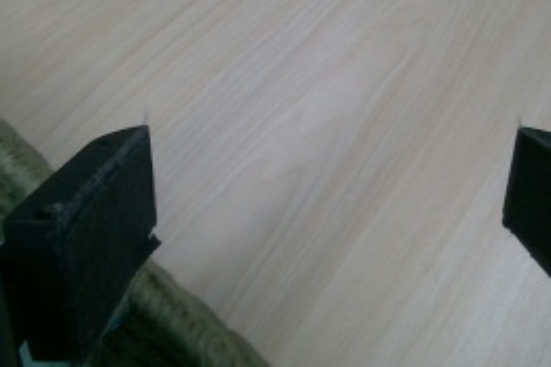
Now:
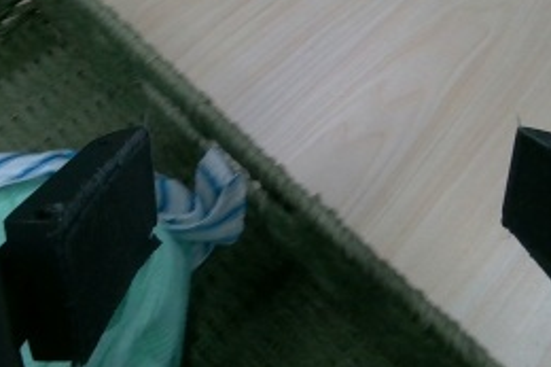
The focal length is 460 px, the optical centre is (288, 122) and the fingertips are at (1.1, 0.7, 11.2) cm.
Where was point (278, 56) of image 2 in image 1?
[189, 91]
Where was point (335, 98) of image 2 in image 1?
[250, 134]
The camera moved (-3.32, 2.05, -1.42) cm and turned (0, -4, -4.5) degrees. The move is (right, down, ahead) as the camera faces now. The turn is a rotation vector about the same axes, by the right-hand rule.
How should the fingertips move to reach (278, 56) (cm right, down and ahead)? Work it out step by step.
Same point in image 1: (189, 91)
Lens distortion: small
Without the rotation = (189, 91) rotated by (0, 4, 4.5) degrees = (225, 85)
Shift in x = 225 - 278 = -53 px
Pixels from centre = 225 - 288 = -63 px
Depth = (focal length · move right - pixels from centre · move ahead) / shift = (460 · (-3.32) - (-63) · (-1.42)) / (-53) = (-1527.2 - 89.46) / (-53) = -1616.66 / (-53) = 30.5 cm
Right of the camera = (x - centre x) · depth / focal length = (278 - 288) · 30.5 / 460 = -0.7 cm
Down from the camera = (y - centre y) · depth / focal length = (56 - 122) · 30.5 / 460 = -4.4 cm
Offset = (right, down, depth) - fingertips = (-0.7, -4.4, 30.5) - (1.1, 0.7, 11.2) = (-1.8, -5.1, 19.3) cm
Would the fingertips close on that exact spot? no
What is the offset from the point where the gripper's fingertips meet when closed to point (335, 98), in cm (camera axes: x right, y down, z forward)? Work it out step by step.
Same point in image 1: (250, 134)
Lens distortion: small
Without the rotation = (250, 134) rotated by (0, 4, 4.5) degrees = (281, 132)
Shift in x = 281 - 335 = -54 px
Pixels from centre = 281 - 288 = -7 px
Depth = (focal length · move right - pixels from centre · move ahead) / shift = (460 · (-3.32) - (-7) · (-1.42)) / (-54) = (-1527.2 - 9.94) / (-54) = -1537.14 / (-54) = 28.5 cm
Right of the camera = (x - centre x) · depth / focal length = (335 - 288) · 28.5 / 460 = 2.9 cm
Down from the camera = (y - centre y) · depth / focal length = (98 - 122) · 28.5 / 460 = -1.5 cm
Offset = (right, down, depth) - fingertips = (2.9, -1.5, 28.5) - (1.1, 0.7, 11.2) = (1.8, -2.2, 17.3) cm
Would the fingertips close on that exact spot? no
